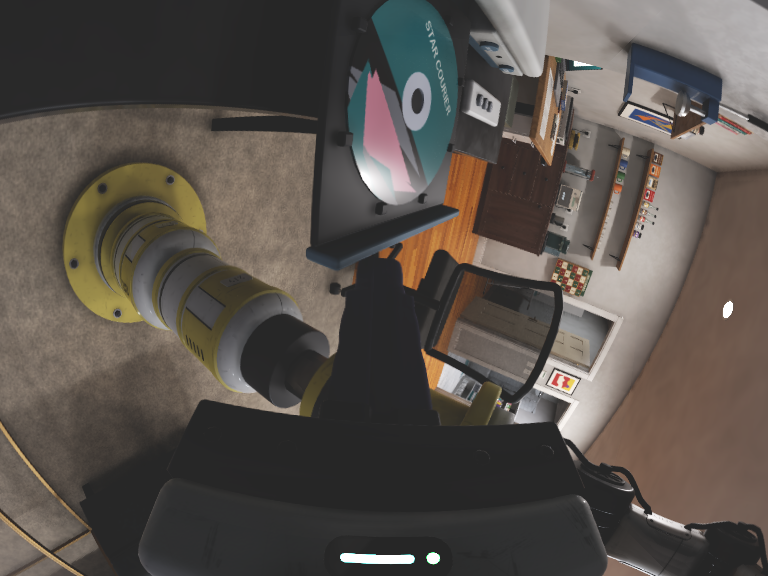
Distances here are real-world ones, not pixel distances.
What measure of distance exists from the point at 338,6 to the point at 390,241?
0.360 feet

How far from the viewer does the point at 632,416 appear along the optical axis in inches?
111.33

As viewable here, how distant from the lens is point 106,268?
20.96 inches

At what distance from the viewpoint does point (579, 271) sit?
10.606ft

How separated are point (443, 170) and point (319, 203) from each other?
0.416ft

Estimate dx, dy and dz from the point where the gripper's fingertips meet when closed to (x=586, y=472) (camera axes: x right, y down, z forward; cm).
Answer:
(19.5, 18.4, 6.1)

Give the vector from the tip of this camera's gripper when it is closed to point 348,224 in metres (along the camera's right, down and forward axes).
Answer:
(-0.014, -0.021, -0.022)

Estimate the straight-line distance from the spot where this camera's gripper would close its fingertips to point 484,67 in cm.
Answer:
28.3

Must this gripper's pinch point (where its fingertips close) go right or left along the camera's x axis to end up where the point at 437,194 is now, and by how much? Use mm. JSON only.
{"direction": "right", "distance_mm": 41}

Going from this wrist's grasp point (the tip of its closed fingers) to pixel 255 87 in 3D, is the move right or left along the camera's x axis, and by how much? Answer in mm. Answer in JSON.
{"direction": "left", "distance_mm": 47}

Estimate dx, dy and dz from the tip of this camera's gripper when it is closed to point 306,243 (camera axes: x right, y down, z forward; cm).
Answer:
(-31.1, -17.2, 110.5)

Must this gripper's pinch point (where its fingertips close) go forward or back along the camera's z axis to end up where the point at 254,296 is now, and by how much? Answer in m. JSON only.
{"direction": "forward", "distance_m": 0.213}

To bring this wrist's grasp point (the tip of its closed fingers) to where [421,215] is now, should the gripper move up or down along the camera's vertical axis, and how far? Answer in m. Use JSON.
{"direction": "up", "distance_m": 0.038}

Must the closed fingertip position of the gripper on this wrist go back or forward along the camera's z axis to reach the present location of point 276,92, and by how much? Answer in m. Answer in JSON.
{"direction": "back", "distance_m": 0.058}

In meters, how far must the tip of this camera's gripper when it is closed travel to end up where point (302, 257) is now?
1.167

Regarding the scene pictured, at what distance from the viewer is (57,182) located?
423 mm

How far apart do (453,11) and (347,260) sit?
0.573 ft

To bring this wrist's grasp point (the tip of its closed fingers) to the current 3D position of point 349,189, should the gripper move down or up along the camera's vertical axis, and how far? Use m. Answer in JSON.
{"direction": "up", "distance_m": 0.035}

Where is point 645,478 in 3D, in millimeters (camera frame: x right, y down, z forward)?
(2397, 1746, 1893)

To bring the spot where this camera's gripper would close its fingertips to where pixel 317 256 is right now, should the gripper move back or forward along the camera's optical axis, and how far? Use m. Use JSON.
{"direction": "back", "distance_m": 0.037}
